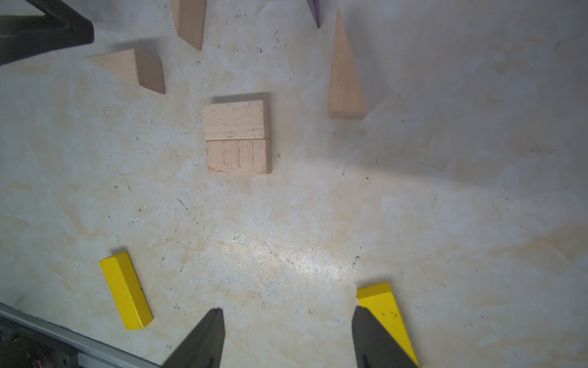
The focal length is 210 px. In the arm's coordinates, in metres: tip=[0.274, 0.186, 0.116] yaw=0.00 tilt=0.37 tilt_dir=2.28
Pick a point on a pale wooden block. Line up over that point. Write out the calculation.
Pale wooden block: at (233, 120)
Where the gripper would land: (318, 227)
Offset right in the picture ≈ -0.075 m
Offset up in the picture ≈ 0.089 m
Picture right, in the arm's axes = (cos(yaw), sin(yaw)) = (cos(0.00), sin(0.00)) = (1.000, 0.000)
Picture up, in the arm's axes = (-sin(yaw), cos(yaw)) = (0.000, 1.000)
Move = offset right * picture right + offset up * picture up = -0.075 * (1.000, 0.000) + 0.089 * (0.000, 1.000) = (-0.075, 0.089) m
New position = tip + move = (0.274, 0.186) + (-0.075, 0.089) = (0.199, 0.275) m
Length of the move = sqrt((-0.075)^2 + 0.089^2) = 0.116 m
Lined up to begin with (within 0.02 m)? 0.116 >= 0.02, so no
